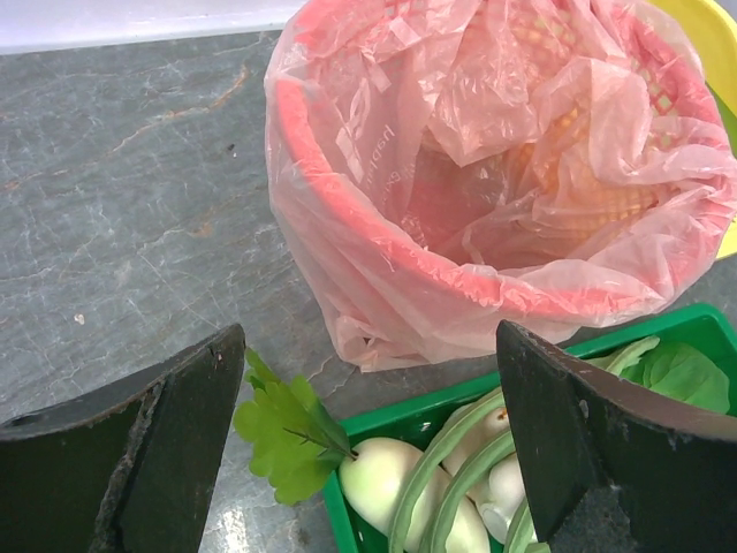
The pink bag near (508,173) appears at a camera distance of 358 millimeters.
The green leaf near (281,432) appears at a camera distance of 252 millimeters.
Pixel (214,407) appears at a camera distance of 123 millimeters.
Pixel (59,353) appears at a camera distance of 358 millimeters.
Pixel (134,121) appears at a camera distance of 464 millimeters.
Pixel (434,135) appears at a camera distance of 322 millimeters.
